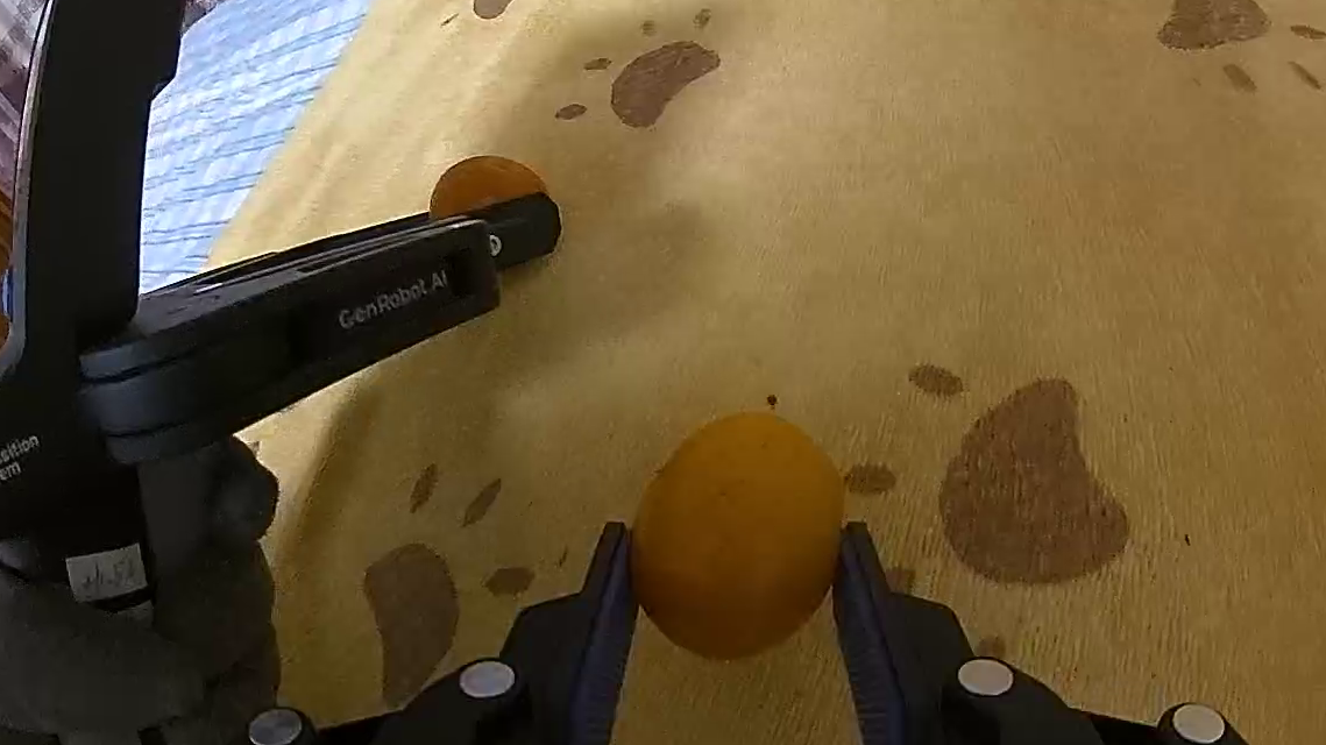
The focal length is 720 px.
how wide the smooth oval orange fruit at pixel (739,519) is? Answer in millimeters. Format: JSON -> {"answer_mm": 35}
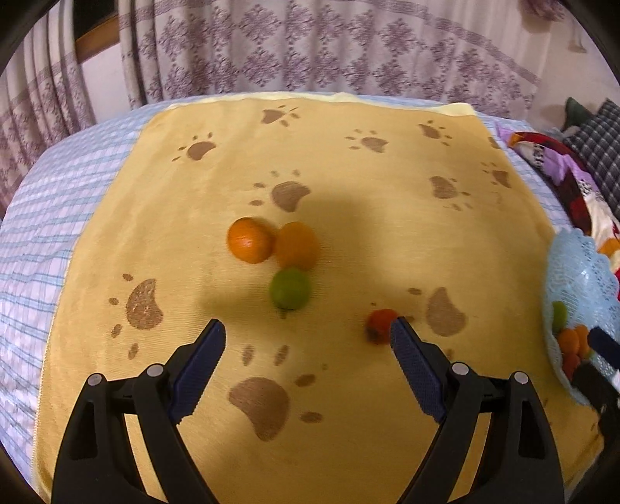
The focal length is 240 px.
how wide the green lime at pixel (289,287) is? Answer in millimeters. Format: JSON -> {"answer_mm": 28}
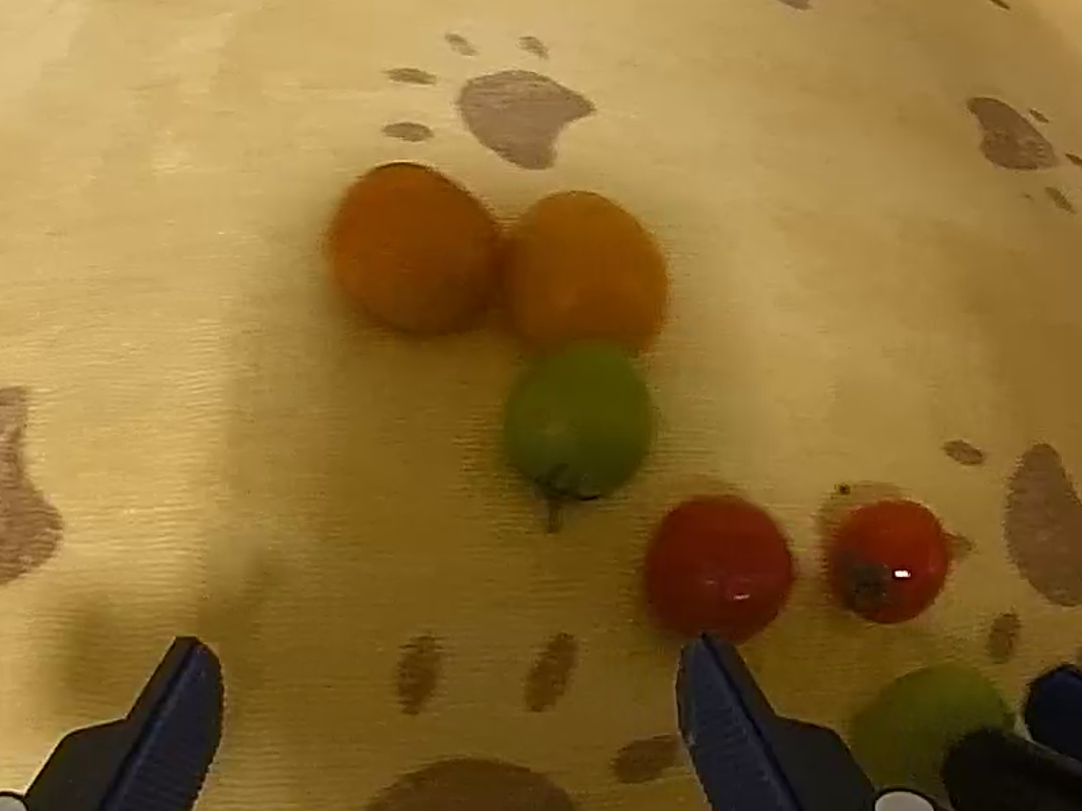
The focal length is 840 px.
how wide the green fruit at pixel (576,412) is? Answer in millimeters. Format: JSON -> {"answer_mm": 29}
